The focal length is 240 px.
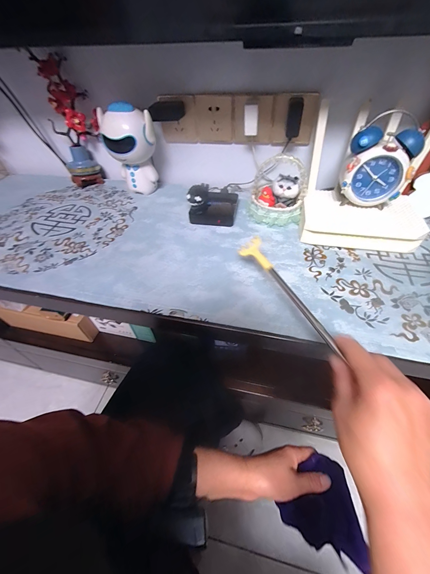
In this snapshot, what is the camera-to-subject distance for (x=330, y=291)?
0.392m

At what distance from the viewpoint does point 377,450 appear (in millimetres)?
173

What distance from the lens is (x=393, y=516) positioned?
0.155 meters

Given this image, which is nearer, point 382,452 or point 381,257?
point 382,452

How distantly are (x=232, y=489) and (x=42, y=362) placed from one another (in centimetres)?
72.1

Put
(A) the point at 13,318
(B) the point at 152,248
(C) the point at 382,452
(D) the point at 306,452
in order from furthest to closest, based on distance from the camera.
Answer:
(A) the point at 13,318
(B) the point at 152,248
(D) the point at 306,452
(C) the point at 382,452

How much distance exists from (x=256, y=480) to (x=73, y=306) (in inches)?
14.67

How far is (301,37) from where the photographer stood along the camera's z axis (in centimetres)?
32.0

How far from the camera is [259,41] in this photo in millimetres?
323

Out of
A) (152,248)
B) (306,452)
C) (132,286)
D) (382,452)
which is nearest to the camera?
(382,452)

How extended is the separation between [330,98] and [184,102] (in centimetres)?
29.1

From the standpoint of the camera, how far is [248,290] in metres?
0.399

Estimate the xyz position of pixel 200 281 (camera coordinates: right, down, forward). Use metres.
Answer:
(-0.025, -0.009, 0.414)

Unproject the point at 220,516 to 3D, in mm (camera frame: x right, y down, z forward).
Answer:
(14, 562, 592)

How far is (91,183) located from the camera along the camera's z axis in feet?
2.120

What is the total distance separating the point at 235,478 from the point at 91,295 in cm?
33.4

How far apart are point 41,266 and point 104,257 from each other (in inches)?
4.64

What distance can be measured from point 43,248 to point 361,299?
0.594 metres

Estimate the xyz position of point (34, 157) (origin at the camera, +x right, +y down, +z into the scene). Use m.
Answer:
(-0.517, -0.371, 0.692)

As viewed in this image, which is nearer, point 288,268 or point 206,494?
point 206,494

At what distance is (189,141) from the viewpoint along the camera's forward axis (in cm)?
57.3

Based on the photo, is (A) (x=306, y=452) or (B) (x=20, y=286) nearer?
(A) (x=306, y=452)

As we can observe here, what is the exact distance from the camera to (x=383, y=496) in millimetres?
162
